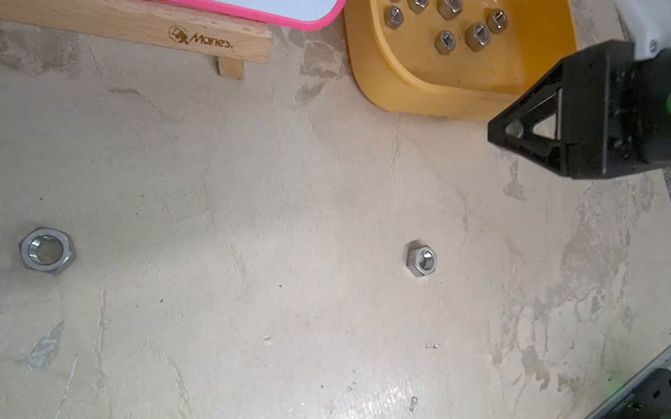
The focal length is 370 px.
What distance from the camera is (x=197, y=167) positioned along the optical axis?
277mm

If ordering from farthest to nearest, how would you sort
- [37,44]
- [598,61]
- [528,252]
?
[528,252] → [37,44] → [598,61]

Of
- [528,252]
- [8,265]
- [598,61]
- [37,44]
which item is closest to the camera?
[598,61]

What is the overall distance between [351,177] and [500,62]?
0.23m

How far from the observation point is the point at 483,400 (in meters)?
0.33

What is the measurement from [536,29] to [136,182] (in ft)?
1.39

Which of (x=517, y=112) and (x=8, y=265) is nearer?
(x=8, y=265)

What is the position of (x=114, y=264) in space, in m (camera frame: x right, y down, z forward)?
(-0.139, 0.034, 0.243)

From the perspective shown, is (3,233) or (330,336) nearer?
(3,233)

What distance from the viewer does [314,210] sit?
304mm

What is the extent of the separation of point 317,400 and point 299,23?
25.2cm

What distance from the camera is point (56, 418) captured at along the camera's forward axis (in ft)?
0.70

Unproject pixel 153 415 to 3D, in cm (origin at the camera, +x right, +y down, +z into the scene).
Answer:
(-11.5, 12.2, 23.1)

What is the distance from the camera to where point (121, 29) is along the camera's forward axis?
0.746 feet

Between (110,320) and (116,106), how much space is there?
13.2 centimetres

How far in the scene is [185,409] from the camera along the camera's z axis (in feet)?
0.78

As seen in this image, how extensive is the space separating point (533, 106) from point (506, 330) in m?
0.21

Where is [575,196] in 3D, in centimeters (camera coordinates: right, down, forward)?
(28.9, -1.3, 44.0)

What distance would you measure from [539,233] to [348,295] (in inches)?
9.55

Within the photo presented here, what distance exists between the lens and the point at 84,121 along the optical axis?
25.6 cm

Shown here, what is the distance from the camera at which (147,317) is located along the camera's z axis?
24.3cm

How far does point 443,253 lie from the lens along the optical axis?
0.35m

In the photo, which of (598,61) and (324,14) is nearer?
(598,61)
